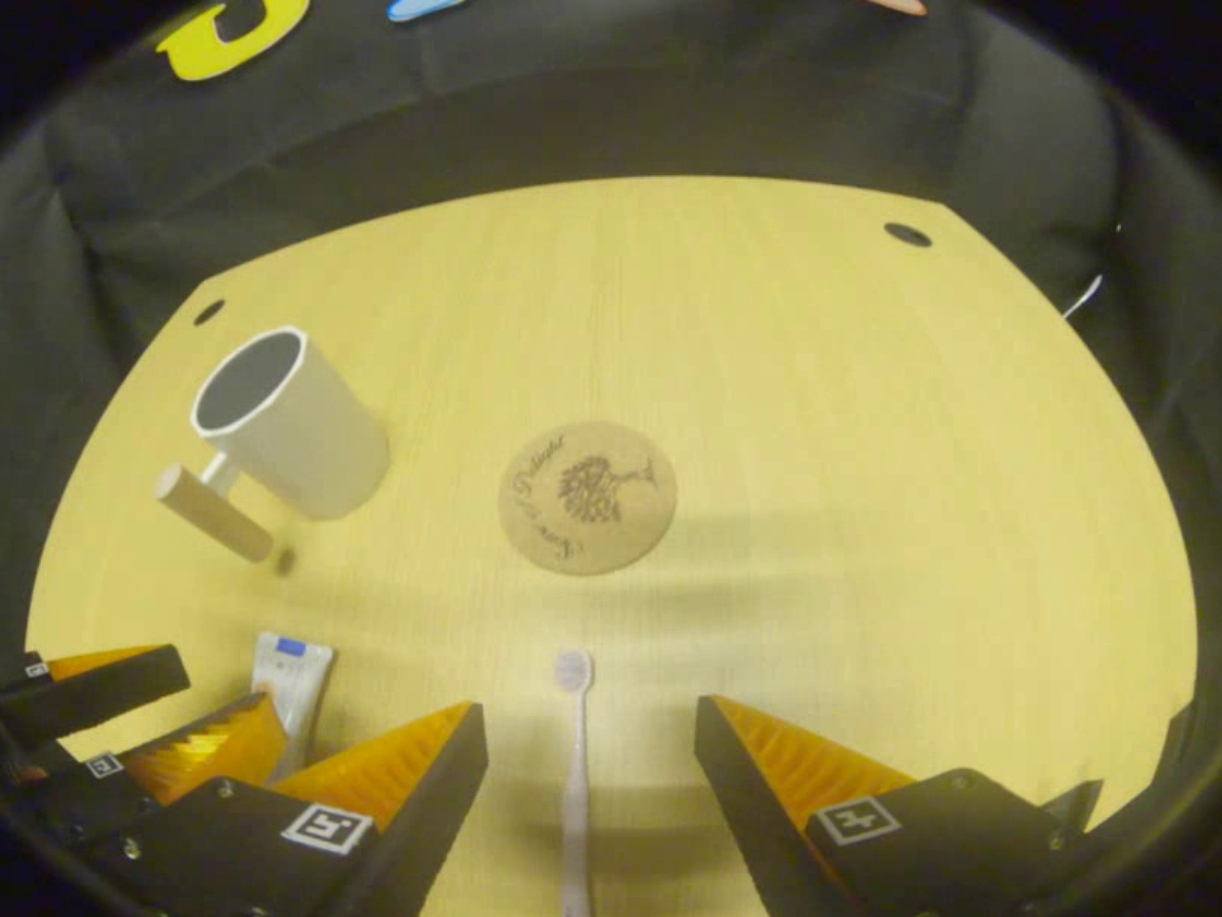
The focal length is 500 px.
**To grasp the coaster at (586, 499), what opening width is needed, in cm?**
The coaster at (586, 499) measures 9.2 centimeters across.

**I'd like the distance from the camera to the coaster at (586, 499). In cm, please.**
Measured from the camera, the coaster at (586, 499) is 25.4 centimeters away.

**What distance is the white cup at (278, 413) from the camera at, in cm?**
Looking through the camera, the white cup at (278, 413) is about 19.2 centimeters away.

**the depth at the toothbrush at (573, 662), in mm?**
The toothbrush at (573, 662) is at a depth of 221 millimeters.

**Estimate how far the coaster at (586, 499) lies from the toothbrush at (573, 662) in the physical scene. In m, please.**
A string stretched from the toothbrush at (573, 662) to the coaster at (586, 499) would measure 0.093 meters.

